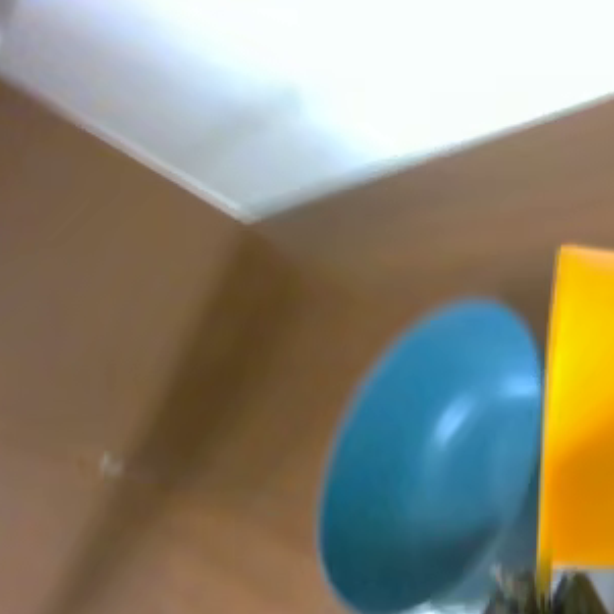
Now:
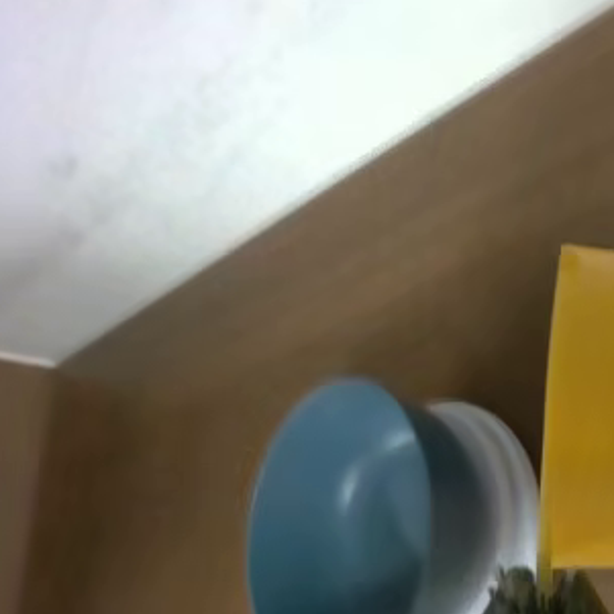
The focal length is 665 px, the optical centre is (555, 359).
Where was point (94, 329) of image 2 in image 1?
[290, 198]
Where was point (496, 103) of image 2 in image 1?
out of view
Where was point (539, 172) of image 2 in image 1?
out of view
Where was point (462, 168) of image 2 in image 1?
out of view
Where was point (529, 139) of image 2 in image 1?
out of view
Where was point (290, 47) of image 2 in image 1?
out of view
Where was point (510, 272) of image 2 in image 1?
out of view
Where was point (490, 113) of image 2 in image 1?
out of view
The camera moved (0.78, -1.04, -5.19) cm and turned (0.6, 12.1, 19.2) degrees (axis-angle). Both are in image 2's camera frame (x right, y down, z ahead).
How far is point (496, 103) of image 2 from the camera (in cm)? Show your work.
In image 1: out of view, so can't triangulate
Depth by eye ≈ 51.9 cm
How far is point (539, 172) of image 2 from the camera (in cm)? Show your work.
In image 1: out of view, so can't triangulate
Depth by eye ≈ 47.5 cm
